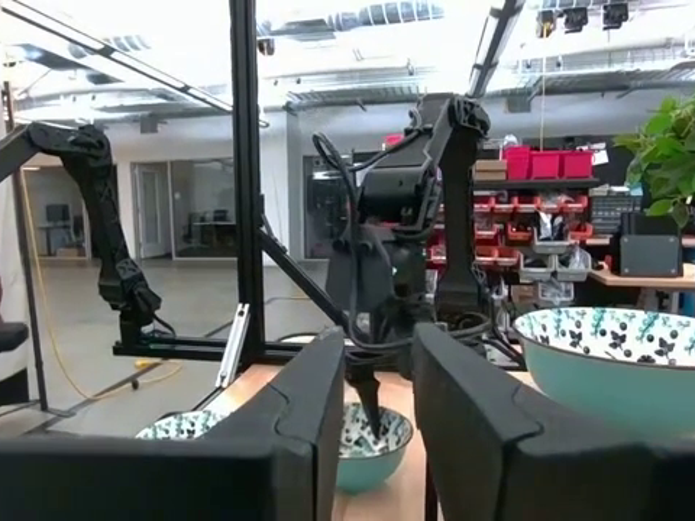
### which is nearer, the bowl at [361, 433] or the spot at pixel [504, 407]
spot at pixel [504, 407]

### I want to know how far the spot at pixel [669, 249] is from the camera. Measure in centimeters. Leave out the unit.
236.1

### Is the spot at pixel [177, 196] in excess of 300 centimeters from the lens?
yes

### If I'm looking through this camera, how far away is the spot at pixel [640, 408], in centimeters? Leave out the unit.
22.7

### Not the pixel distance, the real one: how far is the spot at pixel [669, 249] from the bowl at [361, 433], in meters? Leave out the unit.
2.464

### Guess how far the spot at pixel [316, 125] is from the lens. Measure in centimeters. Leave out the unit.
541.0

